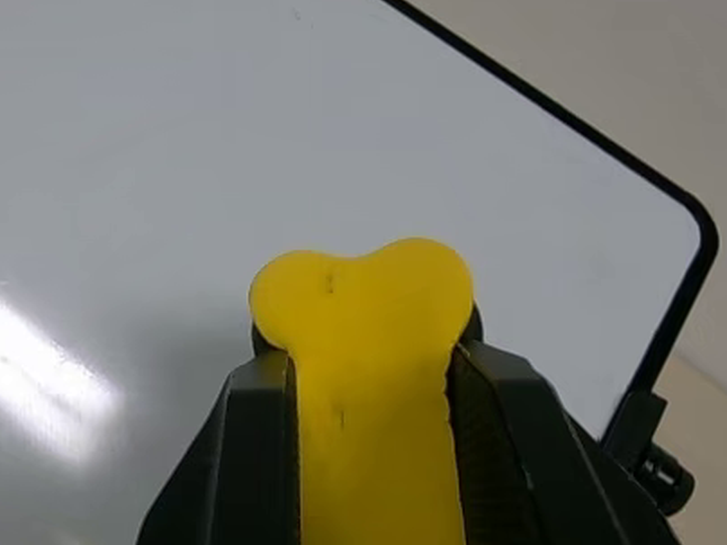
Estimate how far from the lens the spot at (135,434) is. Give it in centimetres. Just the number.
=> 11.6
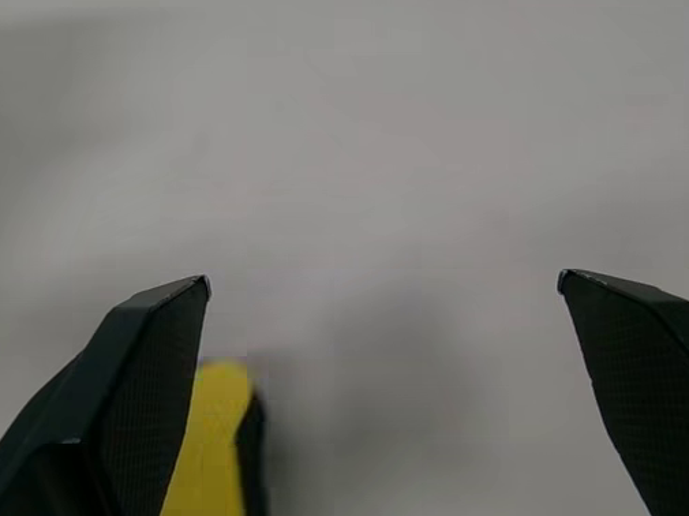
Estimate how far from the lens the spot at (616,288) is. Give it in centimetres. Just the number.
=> 8.6
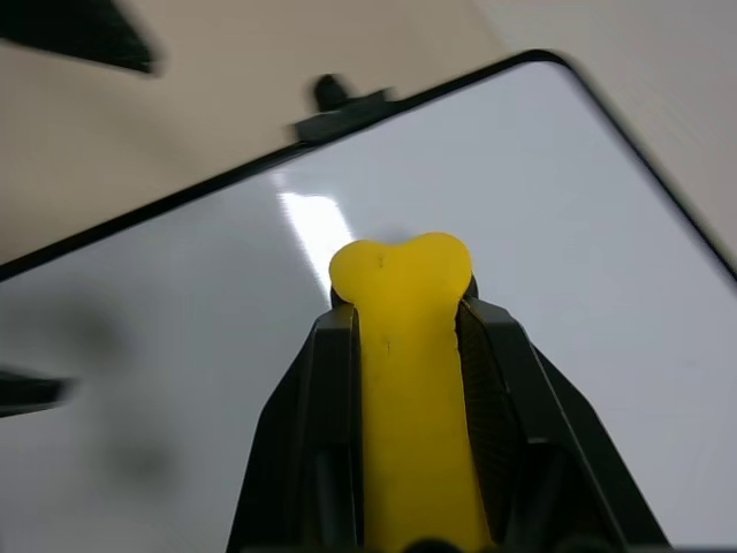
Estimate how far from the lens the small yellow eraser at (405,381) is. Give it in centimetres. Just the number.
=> 8.9
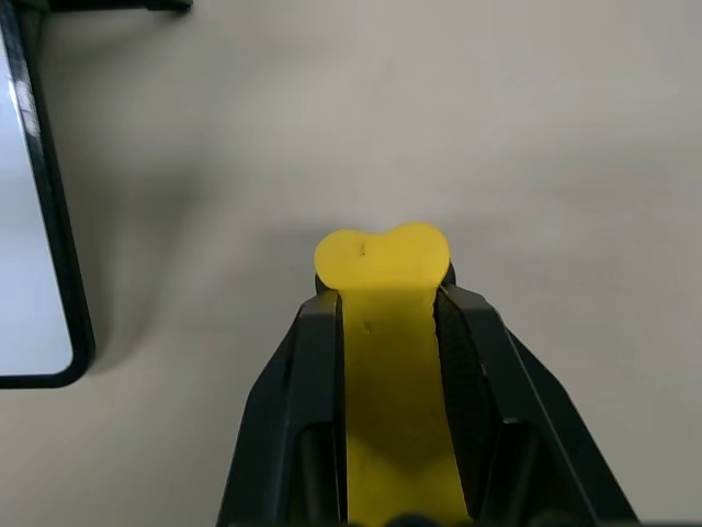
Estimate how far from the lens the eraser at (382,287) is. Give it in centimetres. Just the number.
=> 9.4
